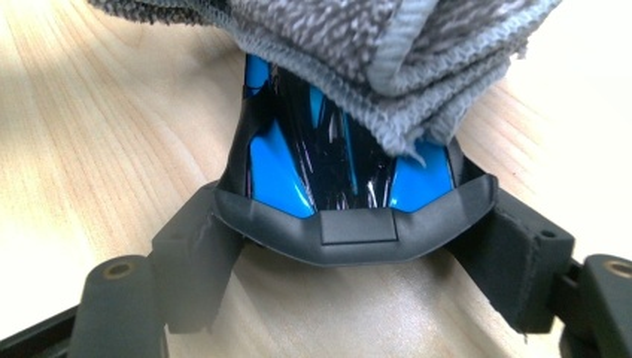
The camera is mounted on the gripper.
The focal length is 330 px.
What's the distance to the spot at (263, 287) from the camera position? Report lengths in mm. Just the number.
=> 99
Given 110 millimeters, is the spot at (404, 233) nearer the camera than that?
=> yes
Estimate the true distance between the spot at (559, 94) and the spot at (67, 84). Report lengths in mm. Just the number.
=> 215
